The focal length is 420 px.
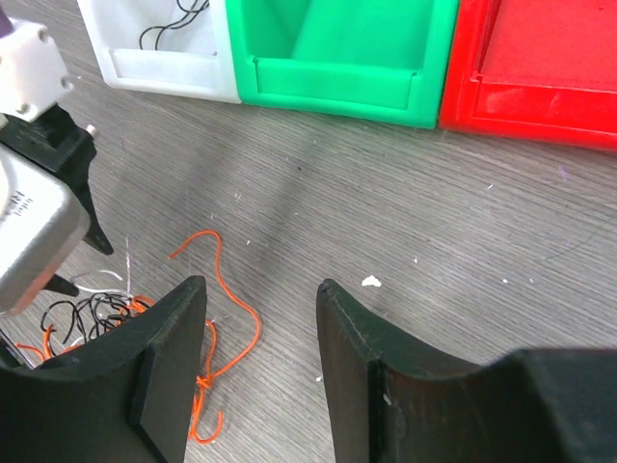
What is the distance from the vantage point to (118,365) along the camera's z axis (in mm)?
67

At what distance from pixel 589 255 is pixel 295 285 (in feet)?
0.498

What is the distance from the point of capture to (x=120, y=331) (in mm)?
90

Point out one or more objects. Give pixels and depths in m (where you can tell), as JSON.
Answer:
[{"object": "white bin", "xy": [152, 58], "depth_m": 0.274}, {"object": "orange strand", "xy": [234, 299]}]

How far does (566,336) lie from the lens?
0.693 ft

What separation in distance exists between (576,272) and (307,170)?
15.5 cm

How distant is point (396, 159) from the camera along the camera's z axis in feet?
0.839

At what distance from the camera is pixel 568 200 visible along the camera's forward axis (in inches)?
8.85

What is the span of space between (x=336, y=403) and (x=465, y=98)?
0.536 ft

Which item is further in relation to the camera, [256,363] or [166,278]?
[166,278]

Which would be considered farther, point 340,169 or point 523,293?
point 340,169

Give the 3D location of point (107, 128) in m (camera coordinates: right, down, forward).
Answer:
(-0.168, -0.086, 0.333)

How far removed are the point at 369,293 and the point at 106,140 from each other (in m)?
0.246

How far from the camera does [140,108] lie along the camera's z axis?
327mm

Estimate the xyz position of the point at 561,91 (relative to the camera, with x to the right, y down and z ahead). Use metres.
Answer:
(0.110, -0.061, 0.193)

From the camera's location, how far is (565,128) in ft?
0.660

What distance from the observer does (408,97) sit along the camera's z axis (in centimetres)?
22.0

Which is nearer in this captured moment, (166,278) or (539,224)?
(539,224)
